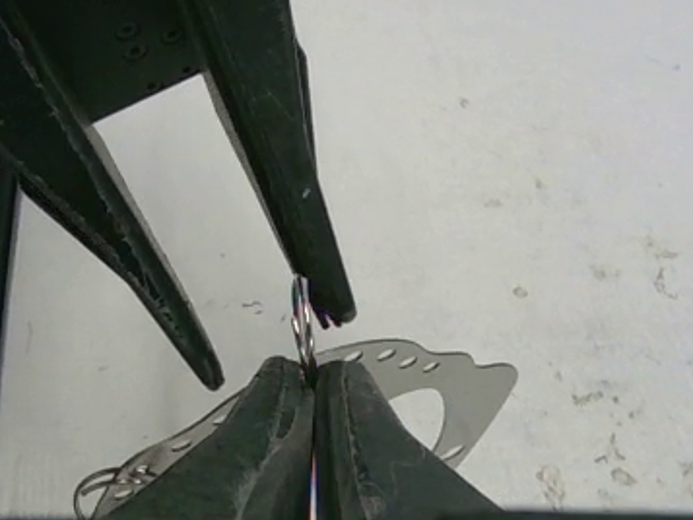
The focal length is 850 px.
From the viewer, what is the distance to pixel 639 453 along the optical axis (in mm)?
367

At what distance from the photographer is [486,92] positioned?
508mm

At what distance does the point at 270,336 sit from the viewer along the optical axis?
0.38m

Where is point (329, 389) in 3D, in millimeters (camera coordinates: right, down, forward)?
(-3, 20, 130)

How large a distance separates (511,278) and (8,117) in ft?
1.00

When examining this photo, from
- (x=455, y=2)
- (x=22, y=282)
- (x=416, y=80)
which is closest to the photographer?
(x=22, y=282)

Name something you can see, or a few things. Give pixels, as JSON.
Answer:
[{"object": "small split ring", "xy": [303, 323]}]

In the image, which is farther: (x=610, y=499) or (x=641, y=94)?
(x=641, y=94)

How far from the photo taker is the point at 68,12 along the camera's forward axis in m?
0.18

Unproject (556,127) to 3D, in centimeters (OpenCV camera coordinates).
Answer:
(12.2, -7.8, 49.7)

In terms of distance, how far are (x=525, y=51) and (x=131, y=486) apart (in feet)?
1.19

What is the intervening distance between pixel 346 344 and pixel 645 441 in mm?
139

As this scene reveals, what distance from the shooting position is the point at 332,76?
0.50 meters

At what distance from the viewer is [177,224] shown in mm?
415

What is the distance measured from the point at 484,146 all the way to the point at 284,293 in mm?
156

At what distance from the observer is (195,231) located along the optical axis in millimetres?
414

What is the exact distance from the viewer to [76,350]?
365mm

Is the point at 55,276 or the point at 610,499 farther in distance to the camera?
the point at 55,276
